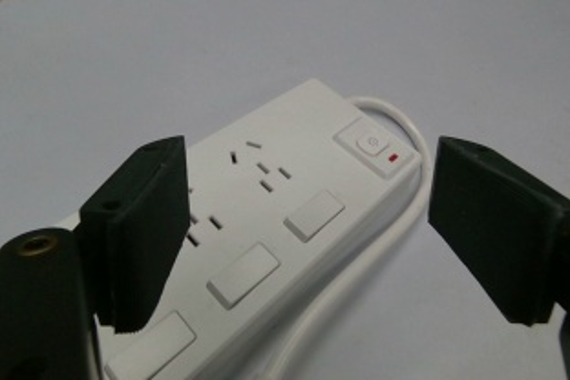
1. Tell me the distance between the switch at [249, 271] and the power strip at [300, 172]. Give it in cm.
5.9 cm
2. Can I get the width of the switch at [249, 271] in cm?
1.3 cm
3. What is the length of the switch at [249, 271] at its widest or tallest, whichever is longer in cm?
2.8 cm
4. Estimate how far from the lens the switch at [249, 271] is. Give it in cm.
16.6 cm
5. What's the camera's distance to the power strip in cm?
20.2 cm
